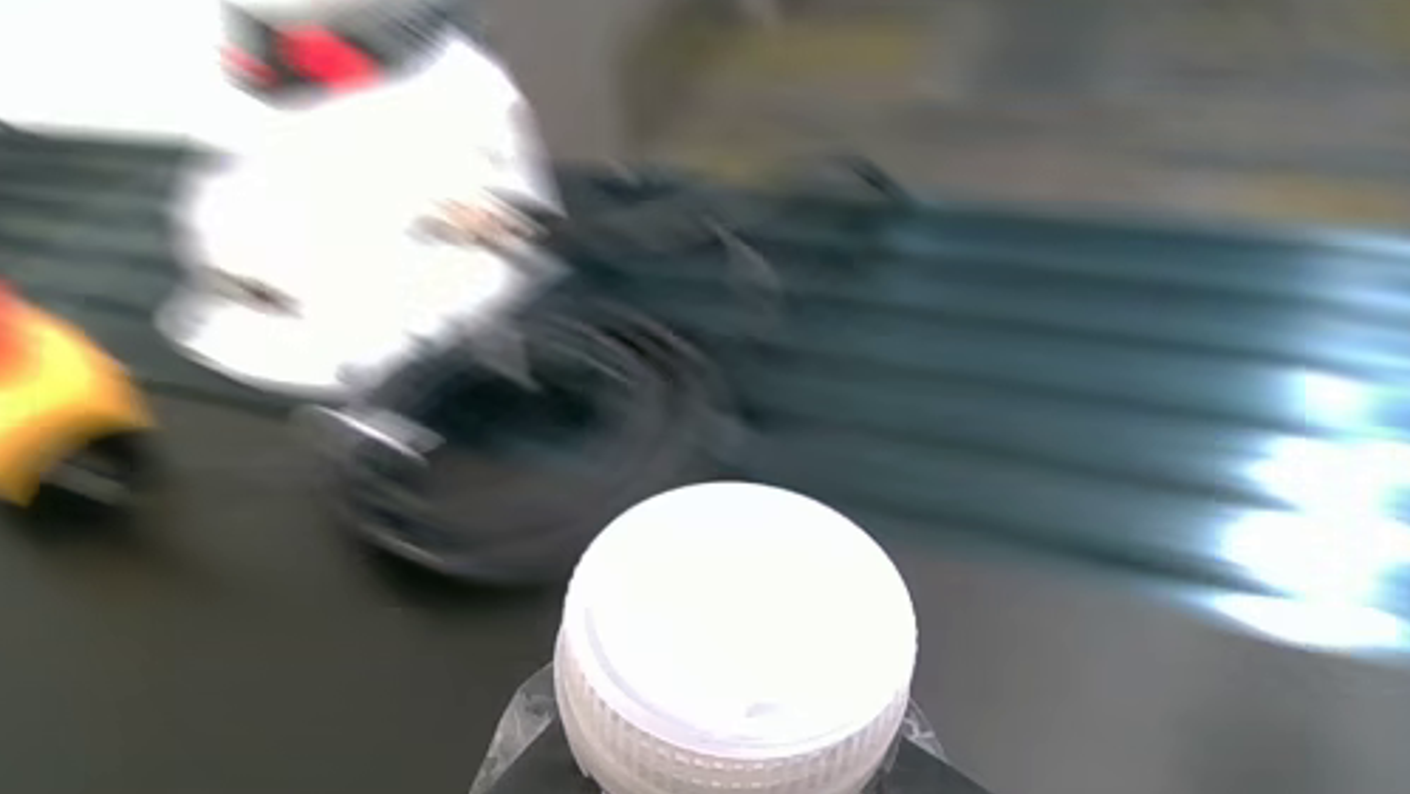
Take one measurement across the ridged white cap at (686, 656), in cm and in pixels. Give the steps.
True size ≈ 2.7 cm
Edges: (559, 633), (906, 698)
Apparent size = √((906 − 559)² + (698 − 633)²) = 353 px
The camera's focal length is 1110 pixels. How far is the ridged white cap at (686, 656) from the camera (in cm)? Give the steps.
Depth = focal length × true size / apparent size = 1110 × 2.7 / 353 = 8.5 cm
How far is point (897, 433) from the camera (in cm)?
44.7
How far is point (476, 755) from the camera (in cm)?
36.7
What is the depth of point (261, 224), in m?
0.514
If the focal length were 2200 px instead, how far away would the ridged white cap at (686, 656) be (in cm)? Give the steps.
Depth = focal length × true size / apparent size = 2200 × 2.7 / 353 = 16.8 cm
